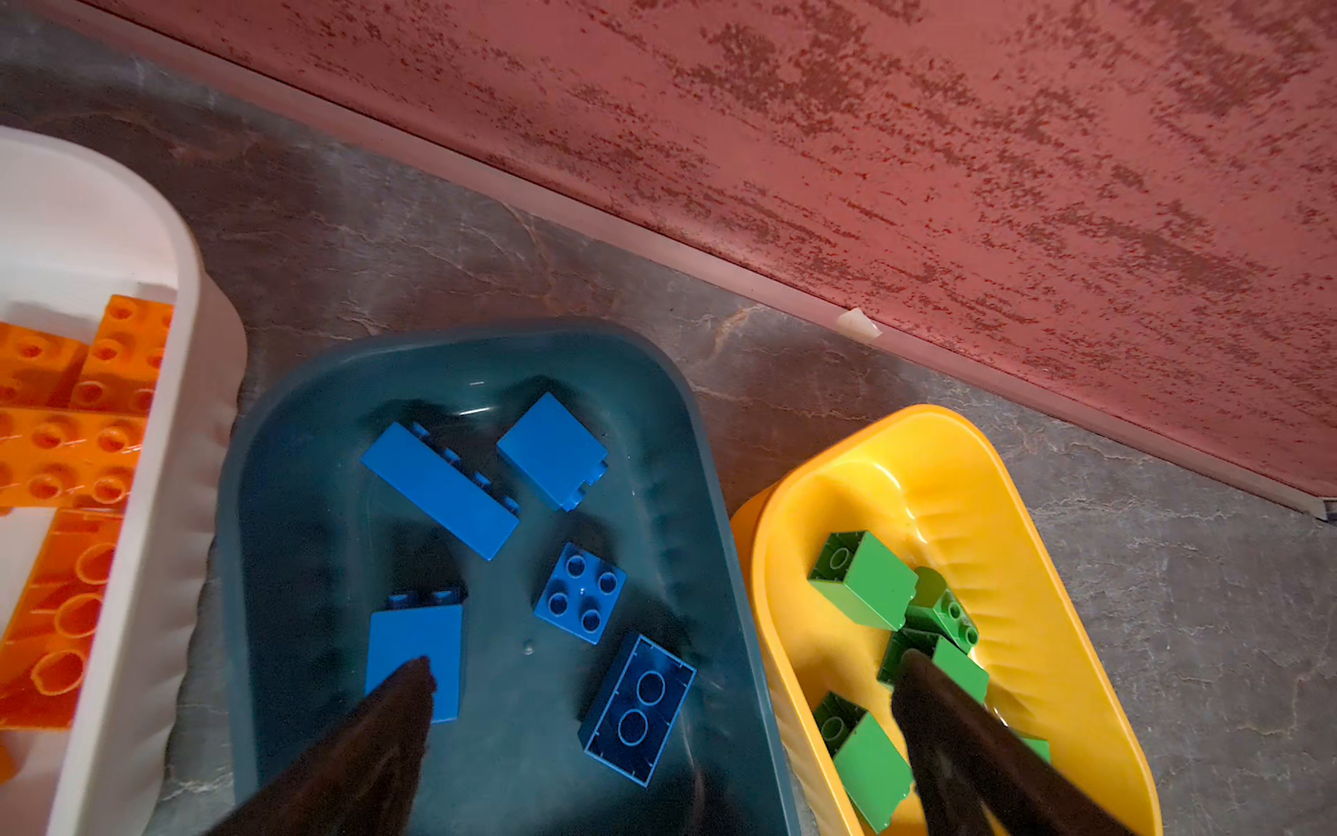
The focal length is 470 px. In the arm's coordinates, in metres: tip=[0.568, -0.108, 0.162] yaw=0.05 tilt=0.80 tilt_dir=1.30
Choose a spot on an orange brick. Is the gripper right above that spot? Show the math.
Orange brick: pixel (118, 378)
Where the gripper would land: (573, 618)
Gap right in the picture ≈ -0.178 m
Gap up in the picture ≈ 0.087 m
Picture right, in the arm's axes = (cos(yaw), sin(yaw)) = (cos(0.05), sin(0.05)) = (0.999, 0.050)
Picture up, in the arm's axes = (-sin(yaw), cos(yaw)) = (-0.050, 0.999)
Move = gap right × picture right + gap up × picture up = -0.178 × (0.999, 0.050) + 0.087 × (-0.050, 0.999) = (-0.182, 0.078) m
New position = tip + move = (0.568, -0.108) + (-0.182, 0.078) = (0.386, -0.030) m
Length of the move = √((-0.182)² + 0.078²) = 0.198 m
Lined up (within 0.02 m)? 0.198 ≥ 0.02, so no
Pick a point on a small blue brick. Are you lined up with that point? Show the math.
Small blue brick: pixel (643, 692)
Where the gripper would land: (573, 618)
Gap right in the picture ≈ 0.033 m
Gap up in the picture ≈ -0.030 m
Picture right, in the arm's axes = (cos(yaw), sin(yaw)) = (cos(0.05), sin(0.05)) = (0.999, 0.050)
Picture up, in the arm's axes = (-sin(yaw), cos(yaw)) = (-0.050, 0.999)
Move = gap right × picture right + gap up × picture up = 0.033 × (0.999, 0.050) + (-0.030) × (-0.050, 0.999) = (0.034, -0.028) m
New position = tip + move = (0.568, -0.108) + (0.034, -0.028) = (0.602, -0.136) m
Length of the move = √(0.034² + (-0.028)²) = 0.044 m
Lined up (within 0.02 m)? 0.044 ≥ 0.02, so no
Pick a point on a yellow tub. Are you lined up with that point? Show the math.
Yellow tub: pixel (912, 480)
Where the gripper would land: (573, 618)
Gap right in the picture ≈ 0.204 m
Gap up in the picture ≈ 0.066 m
Picture right, in the arm's axes = (cos(yaw), sin(yaw)) = (cos(0.05), sin(0.05)) = (0.999, 0.050)
Picture up, in the arm's axes = (-sin(yaw), cos(yaw)) = (-0.050, 0.999)
Move = gap right × picture right + gap up × picture up = 0.204 × (0.999, 0.050) + 0.066 × (-0.050, 0.999) = (0.200, 0.076) m
New position = tip + move = (0.568, -0.108) + (0.200, 0.076) = (0.768, -0.032) m
Length of the move = √(0.200² + 0.076²) = 0.214 m
Lined up (within 0.02 m)? 0.214 ≥ 0.02, so no
